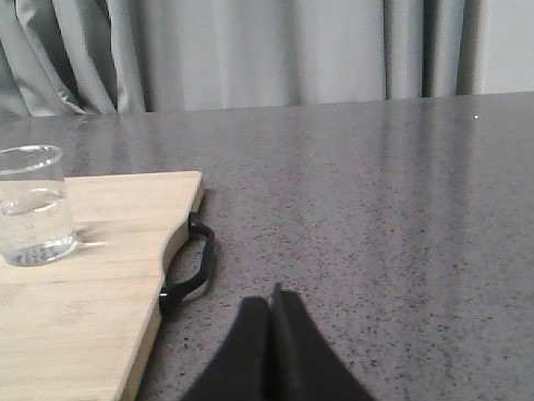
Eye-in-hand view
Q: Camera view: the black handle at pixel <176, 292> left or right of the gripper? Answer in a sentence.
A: Horizontally, the black handle at pixel <176, 292> is offset from the gripper to the left.
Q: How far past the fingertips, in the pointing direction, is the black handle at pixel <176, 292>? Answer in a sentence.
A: Looking down the gripper's axis, the fingertips are behind the black handle at pixel <176, 292> by 0.154 m.
